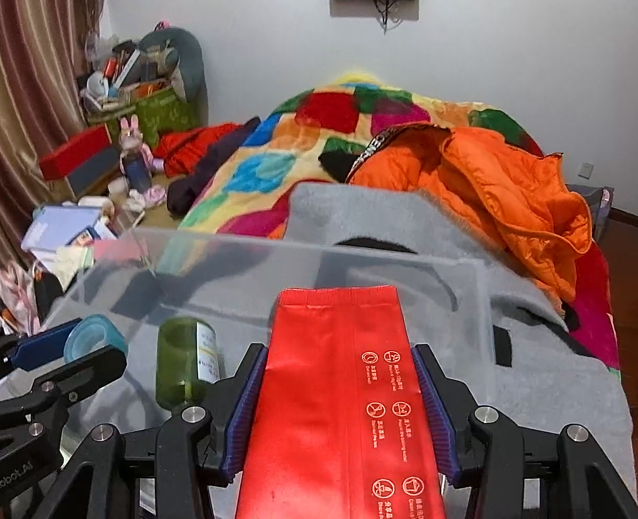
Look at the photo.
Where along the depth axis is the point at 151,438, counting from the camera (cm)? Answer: 6.8 cm
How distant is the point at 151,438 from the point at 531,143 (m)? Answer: 0.861 m
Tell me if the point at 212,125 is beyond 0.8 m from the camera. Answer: yes
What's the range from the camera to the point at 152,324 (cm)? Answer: 24.9 cm
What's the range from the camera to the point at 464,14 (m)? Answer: 1.052 m
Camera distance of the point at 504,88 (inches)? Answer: 48.5 in
